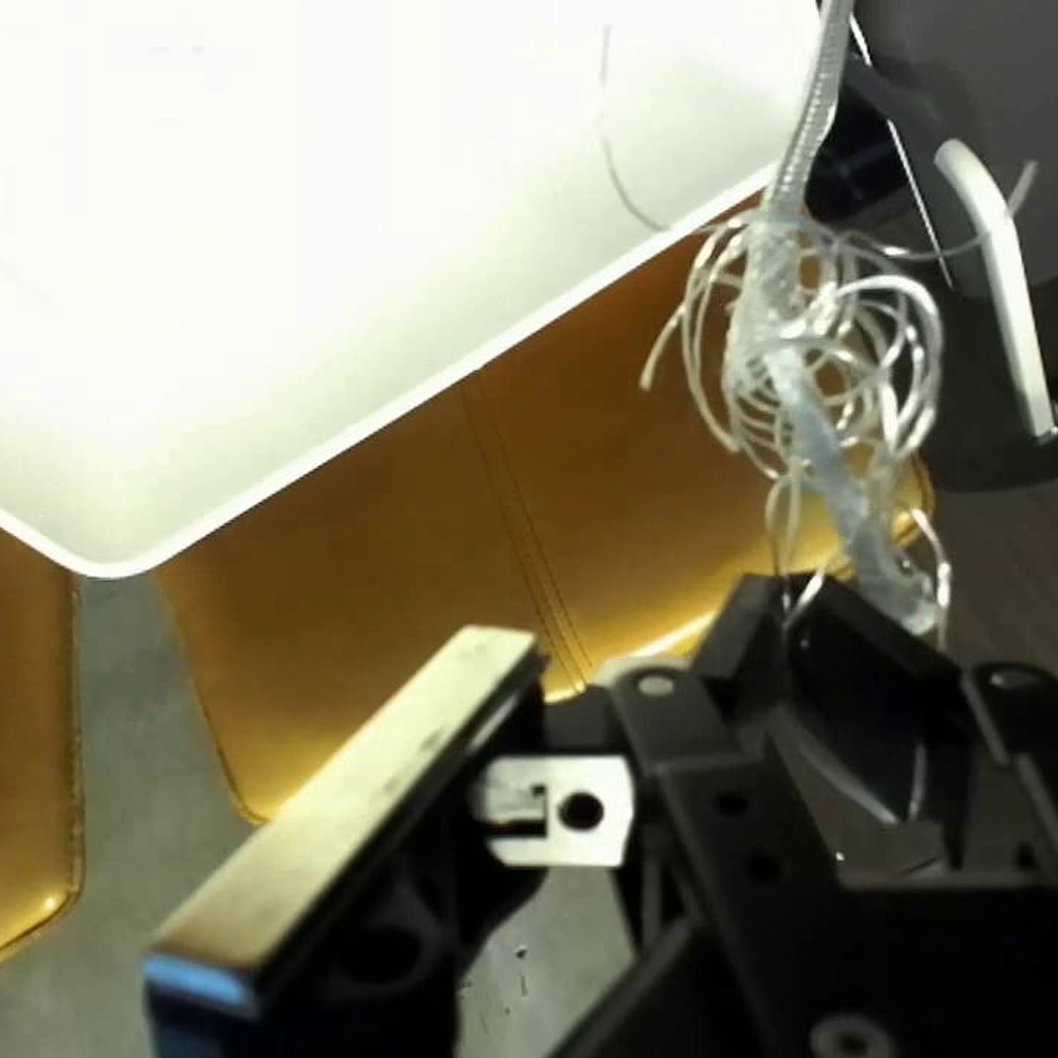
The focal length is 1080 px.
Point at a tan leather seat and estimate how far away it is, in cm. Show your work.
Location: (548, 509)
Edge pixels: (215, 738), (705, 432)
Apparent span = √((705 − 215)² + (738 − 432)²) = 578 px
True span ≈ 27.1 cm
Distance = focal length × true span / apparent span = 1080 × 27.1 / 578 = 50.6 cm
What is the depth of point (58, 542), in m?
0.462
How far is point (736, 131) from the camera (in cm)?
45.2
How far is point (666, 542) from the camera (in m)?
0.499
